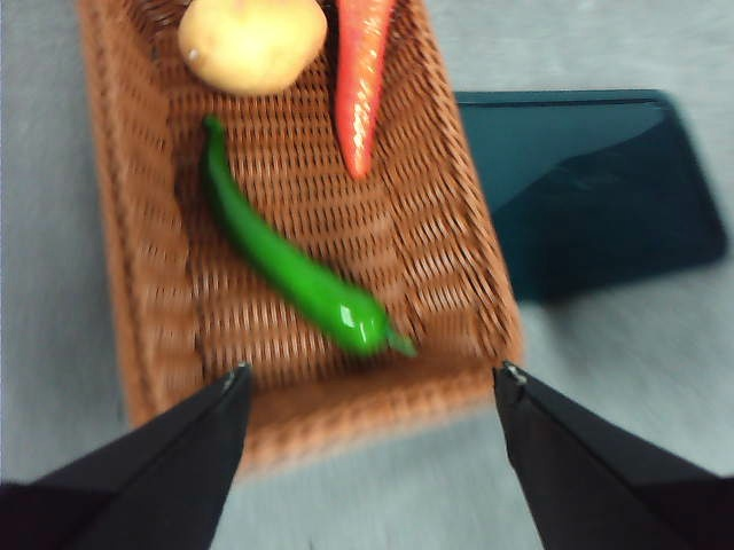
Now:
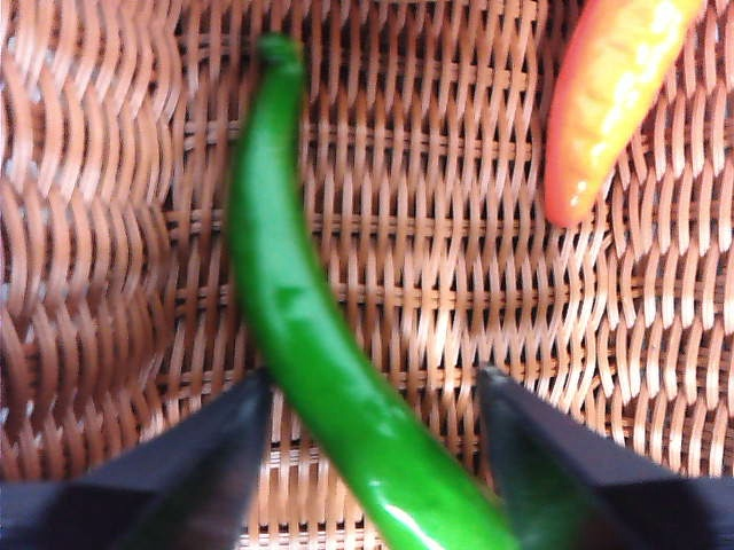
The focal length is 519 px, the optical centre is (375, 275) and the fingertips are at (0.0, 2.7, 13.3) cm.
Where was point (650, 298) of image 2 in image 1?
[403, 200]
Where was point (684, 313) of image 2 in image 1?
[418, 203]
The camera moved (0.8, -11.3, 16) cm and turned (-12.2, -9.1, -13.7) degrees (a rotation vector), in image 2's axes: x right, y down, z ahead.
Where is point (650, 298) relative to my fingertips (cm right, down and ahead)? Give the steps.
In image 1: (403, 200)
Lens distortion: small
Corrected for the turn = (403, 200) rotated by (12.2, 9.1, 13.7) degrees = (523, 99)
Shift in y = 99 - 298 = -199 px
Pixels from centre = 99 - 275 = -176 px
Depth = (focal length * move down - pixels from centre * move ahead) / shift = (519 * (-11.3) - (-176) * 16) / (-199) = (-5864.7 - (-2816)) / (-199) = -3048.7 / (-199) = 15.3 cm
Right of the camera = (x - centre x) * depth / focal length = (650 - 375) * 15.3 / 519 = 8.1 cm
Down from the camera = (y - centre y) * depth / focal length = (298 - 275) * 15.3 / 519 = 0.7 cm
From the fingertips = (right, down, depth) - fingertips = (8.1, 0.7, 15.3) - (0.0, 2.7, 13.3) = (8.1, -2.0, 2.0) cm
Between the fingers? no
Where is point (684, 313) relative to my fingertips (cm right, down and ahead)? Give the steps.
In image 1: (418, 203)
Lens distortion: small
Corrected for the turn = (418, 203) rotated by (12.2, 9.1, 13.7) degrees = (538, 106)
Shift in y = 106 - 313 = -207 px
Pixels from centre = 106 - 275 = -169 px
Depth = (focal length * move down - pixels from centre * move ahead) / shift = (519 * (-11.3) - (-169) * 16) / (-207) = (-5864.7 - (-2704)) / (-207) = -3160.7 / (-207) = 15.3 cm
Right of the camera = (x - centre x) * depth / focal length = (684 - 375) * 15.3 / 519 = 9.1 cm
Down from the camera = (y - centre y) * depth / focal length = (313 - 275) * 15.3 / 519 = 1.1 cm
From the fingertips = (right, down, depth) - fingertips = (9.1, 1.1, 15.3) - (0.0, 2.7, 13.3) = (9.1, -1.6, 2.0) cm
Between the fingers? no
